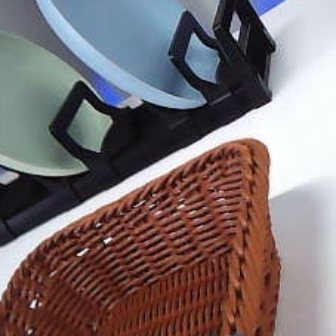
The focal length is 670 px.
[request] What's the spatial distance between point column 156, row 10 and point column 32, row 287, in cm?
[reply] 34.9 cm
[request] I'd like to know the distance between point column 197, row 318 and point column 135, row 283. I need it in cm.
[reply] 7.5 cm
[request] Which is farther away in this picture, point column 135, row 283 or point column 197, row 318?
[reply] Point column 135, row 283
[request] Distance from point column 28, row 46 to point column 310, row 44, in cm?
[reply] 30.9 cm
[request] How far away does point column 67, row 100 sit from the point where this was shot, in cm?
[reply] 68.8 cm
